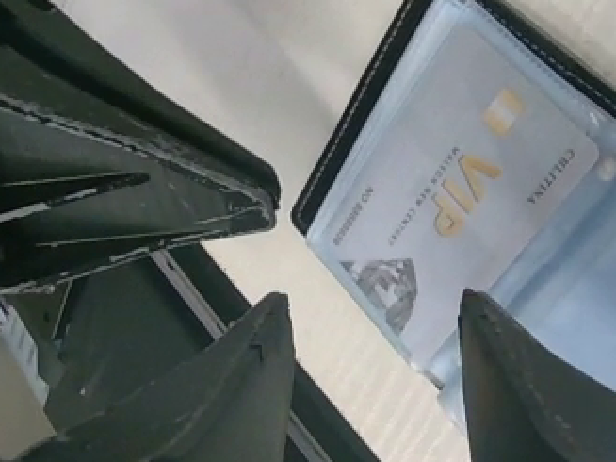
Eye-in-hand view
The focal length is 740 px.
I need to know which of point (x=228, y=33) and point (x=517, y=329) is farther from the camera.
A. point (x=517, y=329) B. point (x=228, y=33)
B. point (x=228, y=33)
What depth would a depth sensor at the camera report for point (x=119, y=12)?
A. 20 inches B. 13 inches
B. 13 inches
Which is nearest the camera out of point (x=424, y=430) and point (x=161, y=323)?
A. point (x=161, y=323) B. point (x=424, y=430)
B. point (x=424, y=430)
Estimate how far from the lens point (x=2, y=198) is.
A. 8 inches B. 15 inches
A. 8 inches
How far away does point (x=191, y=274) sit from the point where this was shot?
A. 7 inches B. 12 inches
B. 12 inches
